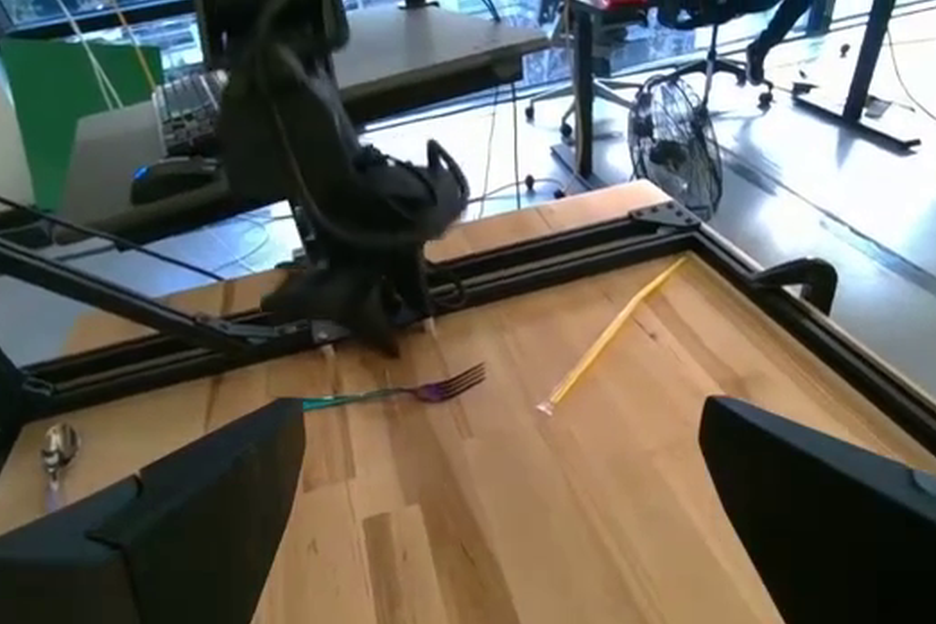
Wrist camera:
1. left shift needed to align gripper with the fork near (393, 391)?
yes
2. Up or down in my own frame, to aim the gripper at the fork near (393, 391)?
down
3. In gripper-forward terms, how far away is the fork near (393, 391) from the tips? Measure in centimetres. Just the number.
38.3
